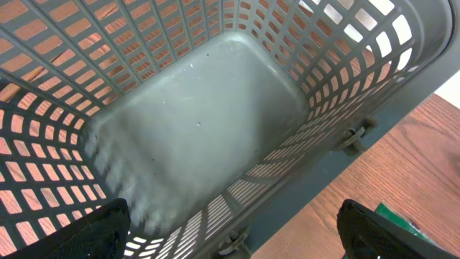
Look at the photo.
Prompt: What distance separates the grey basket located at 233,114 from the camera in cm?
Response: 40.8

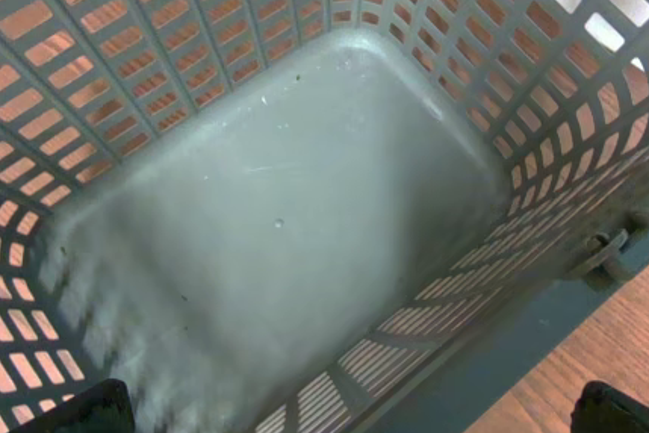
Prompt: What distance separates the grey basket located at 262,271 from the camera in cm?
Response: 38.7

